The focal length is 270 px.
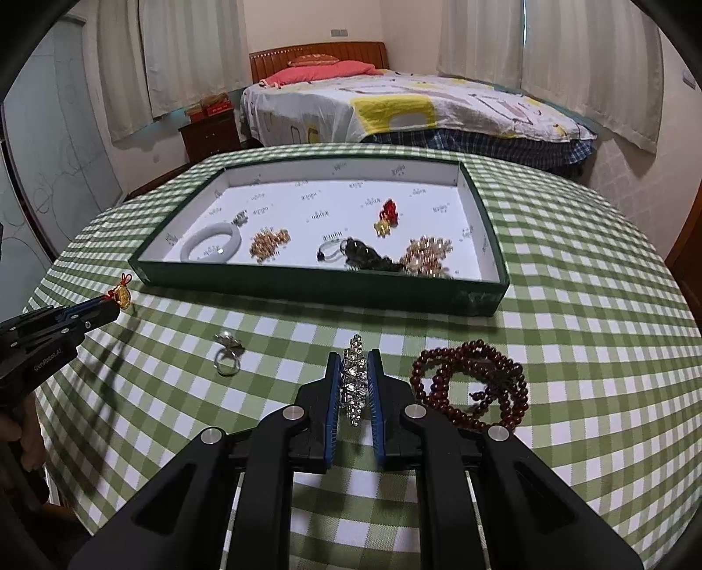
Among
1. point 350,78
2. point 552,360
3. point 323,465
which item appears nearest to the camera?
point 323,465

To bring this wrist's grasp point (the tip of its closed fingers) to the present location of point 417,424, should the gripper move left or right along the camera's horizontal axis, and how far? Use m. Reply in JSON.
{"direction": "right", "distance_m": 0.017}

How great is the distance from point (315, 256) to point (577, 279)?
0.814 feet

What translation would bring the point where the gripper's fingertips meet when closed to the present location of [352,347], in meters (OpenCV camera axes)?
(-0.002, -0.009, 0.006)

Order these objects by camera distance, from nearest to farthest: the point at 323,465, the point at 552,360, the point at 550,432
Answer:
the point at 323,465 → the point at 550,432 → the point at 552,360

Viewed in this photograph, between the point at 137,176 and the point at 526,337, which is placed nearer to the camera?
the point at 526,337

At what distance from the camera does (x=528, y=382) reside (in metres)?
0.14

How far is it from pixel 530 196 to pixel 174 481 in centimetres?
42.5

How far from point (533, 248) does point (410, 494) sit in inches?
9.30

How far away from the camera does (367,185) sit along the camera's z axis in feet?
1.02

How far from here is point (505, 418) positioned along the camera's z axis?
0.12 m

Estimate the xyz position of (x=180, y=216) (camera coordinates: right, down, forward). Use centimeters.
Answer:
(-21.1, -9.3, 26.6)

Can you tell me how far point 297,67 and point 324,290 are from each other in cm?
230.6

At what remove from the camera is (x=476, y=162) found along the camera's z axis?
412 mm

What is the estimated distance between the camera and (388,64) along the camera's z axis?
201.1 centimetres

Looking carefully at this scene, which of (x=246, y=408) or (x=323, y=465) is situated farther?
(x=246, y=408)

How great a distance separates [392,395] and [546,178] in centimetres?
52.3

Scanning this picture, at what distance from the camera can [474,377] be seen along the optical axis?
0.14 m

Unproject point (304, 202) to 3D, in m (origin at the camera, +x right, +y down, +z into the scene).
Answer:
(-0.057, -0.104, 0.291)

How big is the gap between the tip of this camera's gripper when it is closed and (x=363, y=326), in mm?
50

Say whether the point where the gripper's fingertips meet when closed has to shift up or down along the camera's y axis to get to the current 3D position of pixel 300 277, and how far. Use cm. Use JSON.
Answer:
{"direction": "up", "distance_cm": 4.7}

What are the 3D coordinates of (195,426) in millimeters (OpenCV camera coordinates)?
(-99, 83, 131)

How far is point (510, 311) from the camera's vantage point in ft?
0.58

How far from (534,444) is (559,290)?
13.7 centimetres

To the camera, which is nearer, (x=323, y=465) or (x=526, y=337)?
(x=323, y=465)

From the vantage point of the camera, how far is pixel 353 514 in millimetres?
100

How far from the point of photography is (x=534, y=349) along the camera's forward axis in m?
0.15
